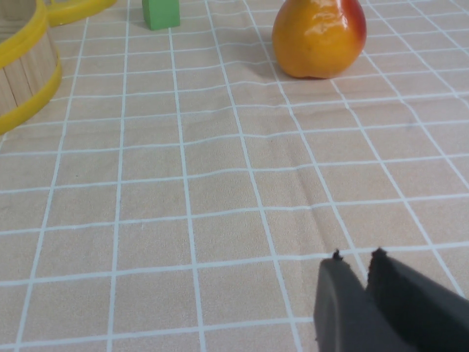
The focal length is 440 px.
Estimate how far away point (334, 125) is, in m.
0.355
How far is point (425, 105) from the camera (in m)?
0.367
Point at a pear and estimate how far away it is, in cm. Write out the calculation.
Location: (316, 37)
Endpoints: (271, 39), (366, 39)
Apparent size = 366 − 271 = 95 px
Actual size ≈ 7.7 cm
Depth = focal length × actual size / apparent size = 440 × 7.7 / 95 = 35.7 cm
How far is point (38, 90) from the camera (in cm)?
38.6
